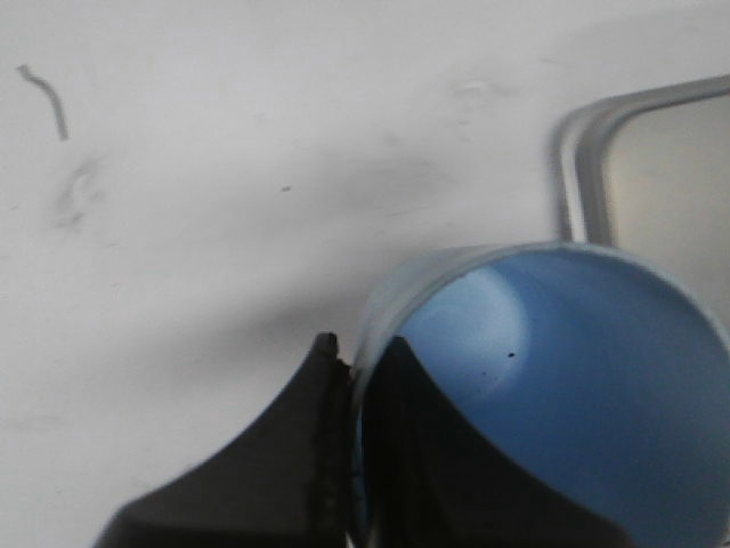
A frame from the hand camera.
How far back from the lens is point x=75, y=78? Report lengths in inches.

9.2in.

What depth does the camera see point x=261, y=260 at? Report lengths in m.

0.238m.

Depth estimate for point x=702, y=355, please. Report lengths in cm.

14.0cm.

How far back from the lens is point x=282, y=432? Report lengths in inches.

3.2in.

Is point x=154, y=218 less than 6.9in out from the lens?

No.

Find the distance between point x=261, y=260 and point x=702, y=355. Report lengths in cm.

16.3cm.

